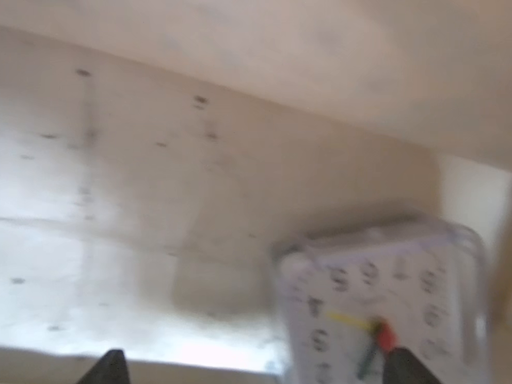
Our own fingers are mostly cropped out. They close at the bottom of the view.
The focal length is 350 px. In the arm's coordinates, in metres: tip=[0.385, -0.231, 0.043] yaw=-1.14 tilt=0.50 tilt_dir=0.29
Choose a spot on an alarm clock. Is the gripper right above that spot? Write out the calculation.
Alarm clock: at (353, 294)
Spot straight below the gripper: (247, 329)
Gap right in the image ≈ 0.036 m
Gap up in the image ≈ 0.012 m
Image right, in the arm's axes = (cos(yaw), sin(yaw)) = (cos(-1.14), sin(-1.14)) = (0.418, -0.909)
Image up, in the arm's axes = (-sin(yaw), cos(yaw)) = (0.909, 0.418)
Move = gap right * image right + gap up * image up = 0.036 * (0.418, -0.909) + 0.012 * (0.909, 0.418) = (0.026, -0.028) m
Goal = tip + move = (0.385, -0.231) + (0.026, -0.028) = (0.411, -0.259) m
Distance to move = sqrt(0.026^2 + (-0.028)^2) = 0.038 m
Lined up (within 0.02 m)? 0.038 >= 0.02, so no
